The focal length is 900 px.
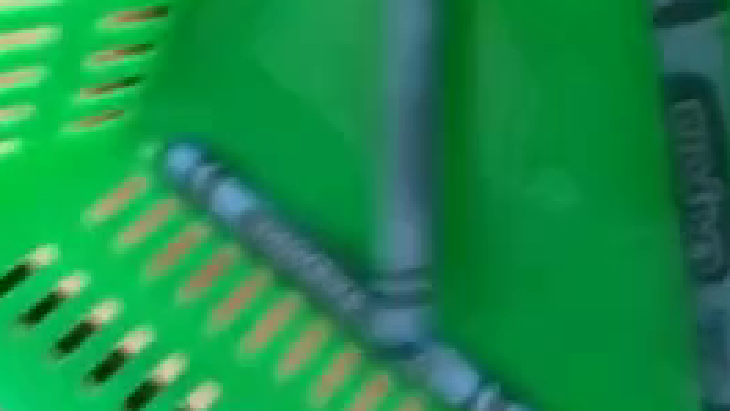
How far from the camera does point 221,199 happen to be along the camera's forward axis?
0.157 metres

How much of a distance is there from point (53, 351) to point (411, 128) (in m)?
0.065

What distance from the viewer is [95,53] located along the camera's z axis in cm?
13.7

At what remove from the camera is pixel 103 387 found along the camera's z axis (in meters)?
0.134

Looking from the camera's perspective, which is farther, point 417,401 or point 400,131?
point 417,401

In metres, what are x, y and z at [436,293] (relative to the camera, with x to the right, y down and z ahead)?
(0.012, 0.015, 0.154)

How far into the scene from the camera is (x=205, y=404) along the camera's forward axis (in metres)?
0.140

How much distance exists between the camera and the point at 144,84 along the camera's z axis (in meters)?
0.154

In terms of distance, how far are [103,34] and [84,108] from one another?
0.016 m

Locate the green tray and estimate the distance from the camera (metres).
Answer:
(64, 131), 0.145 metres

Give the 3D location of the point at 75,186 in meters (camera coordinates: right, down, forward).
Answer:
(-0.050, -0.003, 0.152)

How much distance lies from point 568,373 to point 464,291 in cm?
2.2

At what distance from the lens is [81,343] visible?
0.453 feet

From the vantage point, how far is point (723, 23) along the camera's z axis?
0.380 feet

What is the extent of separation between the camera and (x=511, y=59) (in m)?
0.134

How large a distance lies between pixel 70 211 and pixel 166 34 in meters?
0.034
